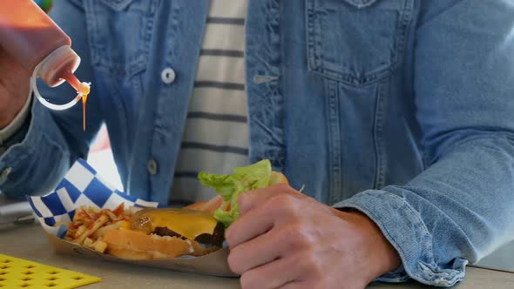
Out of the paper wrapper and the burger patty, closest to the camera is the burger patty.
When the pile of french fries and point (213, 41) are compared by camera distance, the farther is point (213, 41).
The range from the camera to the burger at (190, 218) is 110 cm.
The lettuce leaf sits 111 cm from the camera.
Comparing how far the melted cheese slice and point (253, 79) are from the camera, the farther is point (253, 79).
